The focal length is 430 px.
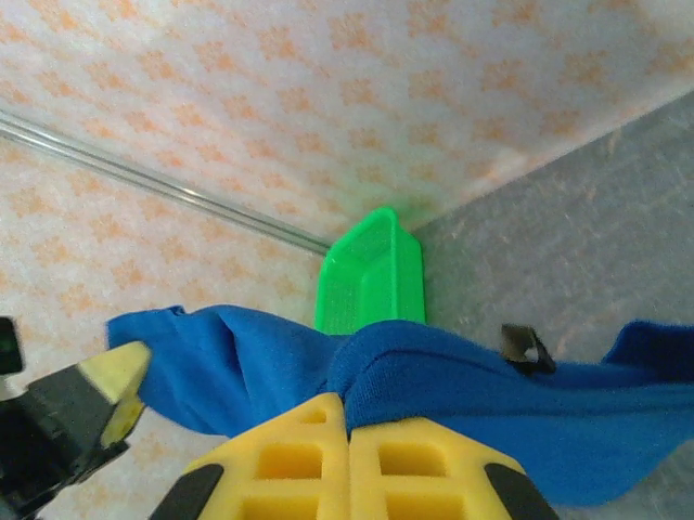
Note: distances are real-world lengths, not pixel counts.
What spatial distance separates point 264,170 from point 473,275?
1.373ft

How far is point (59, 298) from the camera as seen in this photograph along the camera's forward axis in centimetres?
69.3

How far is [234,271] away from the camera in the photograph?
88.4 centimetres

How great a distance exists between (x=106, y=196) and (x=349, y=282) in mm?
507

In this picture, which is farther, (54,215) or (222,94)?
(54,215)

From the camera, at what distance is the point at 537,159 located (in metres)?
0.642

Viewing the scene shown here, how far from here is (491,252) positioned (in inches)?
26.19

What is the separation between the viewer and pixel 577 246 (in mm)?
543

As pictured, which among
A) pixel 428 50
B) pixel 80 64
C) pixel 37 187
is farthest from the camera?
pixel 37 187

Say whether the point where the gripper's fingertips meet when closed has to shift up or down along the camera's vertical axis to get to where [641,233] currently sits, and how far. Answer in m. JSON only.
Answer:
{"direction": "up", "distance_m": 0.061}

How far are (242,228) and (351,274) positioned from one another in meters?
0.261

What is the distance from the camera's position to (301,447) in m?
0.071

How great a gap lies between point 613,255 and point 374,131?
0.369 m

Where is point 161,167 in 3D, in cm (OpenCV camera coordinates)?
(-36.4, -17.0, 80.5)

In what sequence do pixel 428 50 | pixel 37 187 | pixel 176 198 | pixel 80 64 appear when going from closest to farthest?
1. pixel 428 50
2. pixel 80 64
3. pixel 37 187
4. pixel 176 198

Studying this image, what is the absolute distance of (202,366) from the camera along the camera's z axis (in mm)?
259

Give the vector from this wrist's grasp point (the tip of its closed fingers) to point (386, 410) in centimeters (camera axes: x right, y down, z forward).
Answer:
(0.6, -0.6, -1.2)

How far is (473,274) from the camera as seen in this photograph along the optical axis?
682 mm

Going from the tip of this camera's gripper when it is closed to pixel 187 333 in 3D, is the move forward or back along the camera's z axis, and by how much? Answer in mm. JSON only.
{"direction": "forward", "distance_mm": 168}

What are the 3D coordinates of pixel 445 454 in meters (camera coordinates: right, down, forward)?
(0.015, 0.032, 0.068)

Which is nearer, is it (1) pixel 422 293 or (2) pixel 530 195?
(2) pixel 530 195

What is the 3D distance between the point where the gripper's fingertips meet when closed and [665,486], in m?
0.450

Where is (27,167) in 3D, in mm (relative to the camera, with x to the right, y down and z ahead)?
(-554, -153, 718)

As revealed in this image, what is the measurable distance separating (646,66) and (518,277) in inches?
11.71

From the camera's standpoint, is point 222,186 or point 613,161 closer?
point 613,161

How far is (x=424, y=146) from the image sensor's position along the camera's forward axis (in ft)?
2.196

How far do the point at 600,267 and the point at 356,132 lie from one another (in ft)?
1.279
